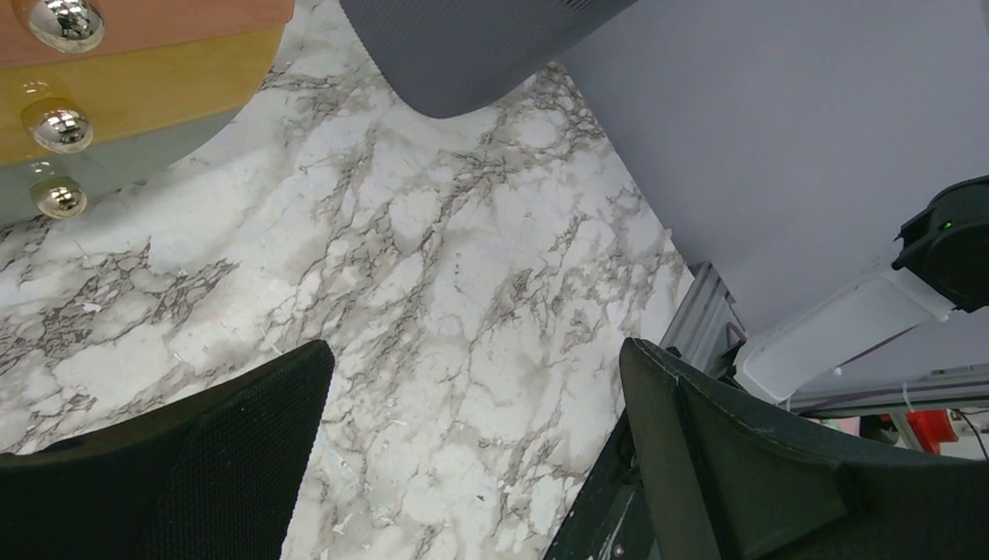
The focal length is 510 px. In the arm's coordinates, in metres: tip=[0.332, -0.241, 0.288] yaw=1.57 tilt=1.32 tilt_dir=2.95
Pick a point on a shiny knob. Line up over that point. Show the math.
Shiny knob: pixel (56, 193)
Where the gripper would land: (243, 430)
Offset right in the image ≈ -0.127 m
Offset up in the image ≈ 0.108 m
Image right, in the arm's axes = (cos(yaw), sin(yaw)) = (cos(1.57), sin(1.57)) = (0.001, 1.000)
Image up, in the arm's axes = (-sin(yaw), cos(yaw)) = (-1.000, 0.001)
Move = offset right × image right + offset up × image up = -0.127 × (0.001, 1.000) + 0.108 × (-1.000, 0.001) = (-0.108, -0.127) m
New position = tip + move = (0.332, -0.241) + (-0.108, -0.127) = (0.224, -0.368) m
Length of the move = √((-0.108)² + (-0.127)²) = 0.167 m
Lined up already (within 0.02 m)? 0.167 ≥ 0.02, so no
